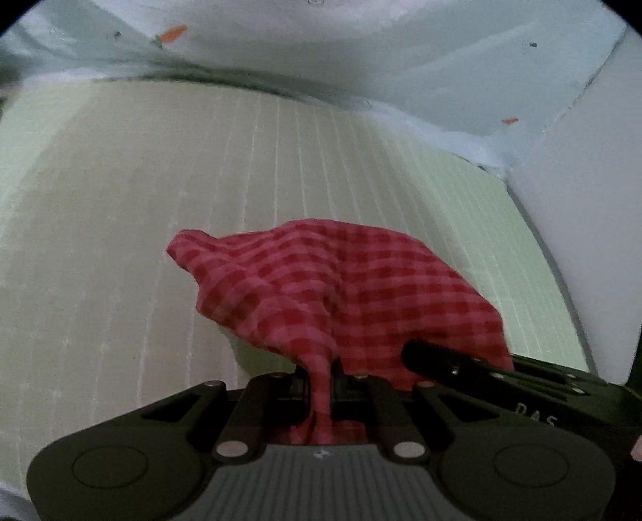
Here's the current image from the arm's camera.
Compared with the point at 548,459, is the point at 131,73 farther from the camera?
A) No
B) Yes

B

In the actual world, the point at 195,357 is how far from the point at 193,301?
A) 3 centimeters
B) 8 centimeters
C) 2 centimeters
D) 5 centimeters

D

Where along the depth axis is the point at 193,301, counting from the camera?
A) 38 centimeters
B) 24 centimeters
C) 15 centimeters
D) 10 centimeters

B

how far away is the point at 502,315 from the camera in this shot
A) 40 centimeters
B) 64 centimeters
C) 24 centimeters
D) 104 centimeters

A

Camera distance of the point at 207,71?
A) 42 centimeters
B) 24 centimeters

A

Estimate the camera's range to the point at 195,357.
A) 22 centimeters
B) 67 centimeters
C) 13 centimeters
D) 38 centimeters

A

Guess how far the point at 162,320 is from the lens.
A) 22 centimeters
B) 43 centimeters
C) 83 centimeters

A

